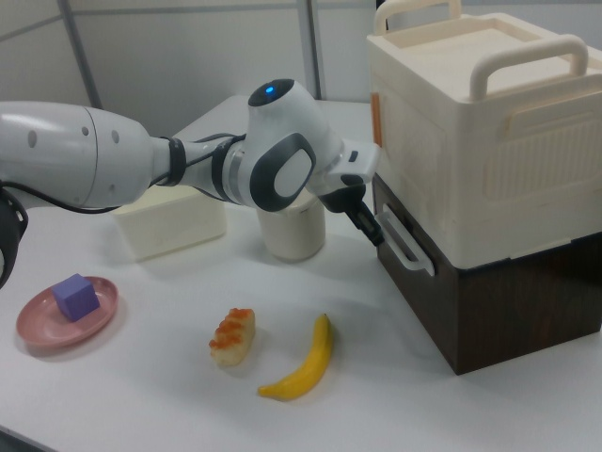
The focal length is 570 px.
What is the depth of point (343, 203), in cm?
87.8
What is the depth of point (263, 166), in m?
0.738
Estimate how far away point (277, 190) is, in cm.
74.9
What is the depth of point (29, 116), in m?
0.546
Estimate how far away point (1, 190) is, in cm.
51.1
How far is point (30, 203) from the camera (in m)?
0.560
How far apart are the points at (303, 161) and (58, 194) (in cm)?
31.7
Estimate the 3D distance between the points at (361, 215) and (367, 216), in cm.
0.9
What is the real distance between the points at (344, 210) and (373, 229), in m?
0.055
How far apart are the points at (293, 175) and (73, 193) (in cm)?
28.7
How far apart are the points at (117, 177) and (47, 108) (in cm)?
9.3
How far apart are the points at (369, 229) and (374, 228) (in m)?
0.009
